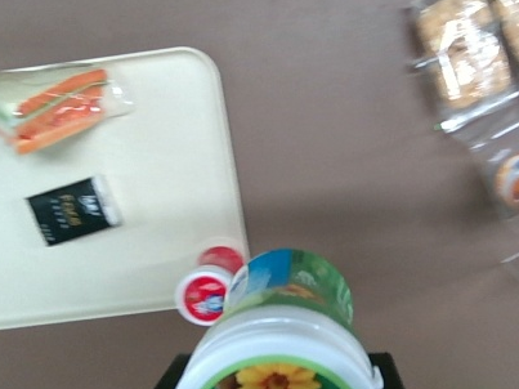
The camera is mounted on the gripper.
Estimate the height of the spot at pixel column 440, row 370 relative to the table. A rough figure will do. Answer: 0 cm
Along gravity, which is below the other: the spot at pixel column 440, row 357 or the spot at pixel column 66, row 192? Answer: the spot at pixel column 440, row 357
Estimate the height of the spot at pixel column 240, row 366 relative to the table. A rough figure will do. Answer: 40 cm
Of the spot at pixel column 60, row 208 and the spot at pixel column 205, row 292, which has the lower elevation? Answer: the spot at pixel column 60, row 208
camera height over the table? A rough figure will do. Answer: 51 cm
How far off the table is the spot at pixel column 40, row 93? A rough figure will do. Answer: 8 cm
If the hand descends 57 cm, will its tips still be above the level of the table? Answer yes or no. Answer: no
